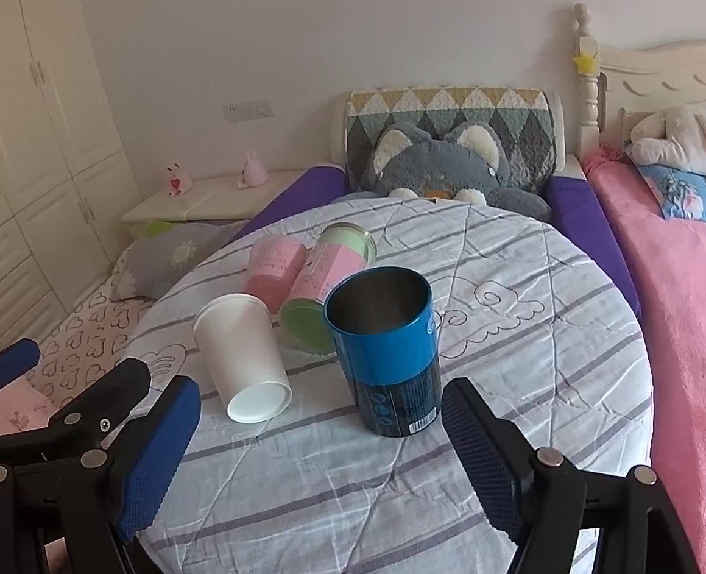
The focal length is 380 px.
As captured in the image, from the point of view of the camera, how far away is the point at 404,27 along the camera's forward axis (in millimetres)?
1020

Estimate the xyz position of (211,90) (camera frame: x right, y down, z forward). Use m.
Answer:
(-0.602, -0.862, 1.394)

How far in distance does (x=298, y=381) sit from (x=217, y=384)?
0.071 metres

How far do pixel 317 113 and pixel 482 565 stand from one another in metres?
1.436

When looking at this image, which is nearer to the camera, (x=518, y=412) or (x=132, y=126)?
(x=518, y=412)

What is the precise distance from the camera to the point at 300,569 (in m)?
0.179

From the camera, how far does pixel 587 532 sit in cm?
16.4

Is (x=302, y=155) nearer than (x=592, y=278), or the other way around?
(x=592, y=278)

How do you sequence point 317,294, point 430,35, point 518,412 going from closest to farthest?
point 518,412 < point 317,294 < point 430,35

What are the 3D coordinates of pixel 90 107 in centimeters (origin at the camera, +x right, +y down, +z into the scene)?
(-138.4, -97.5, 148.0)

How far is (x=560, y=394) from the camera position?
0.253 metres

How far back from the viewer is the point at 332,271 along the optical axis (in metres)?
0.333

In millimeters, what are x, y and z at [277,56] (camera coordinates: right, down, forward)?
(-270, -881, 1219)

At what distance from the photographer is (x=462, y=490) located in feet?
0.687

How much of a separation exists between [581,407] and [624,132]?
45.22 inches

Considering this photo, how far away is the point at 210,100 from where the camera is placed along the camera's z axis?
142.5 centimetres

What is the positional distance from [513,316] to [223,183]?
1.516 m

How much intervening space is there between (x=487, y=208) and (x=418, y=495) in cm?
41.7

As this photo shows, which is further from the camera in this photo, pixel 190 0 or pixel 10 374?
pixel 190 0

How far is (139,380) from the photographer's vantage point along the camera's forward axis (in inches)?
5.11

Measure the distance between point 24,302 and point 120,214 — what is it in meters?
0.767

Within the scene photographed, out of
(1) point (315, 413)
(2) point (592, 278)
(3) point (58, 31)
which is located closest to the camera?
(1) point (315, 413)

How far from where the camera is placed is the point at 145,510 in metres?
0.064
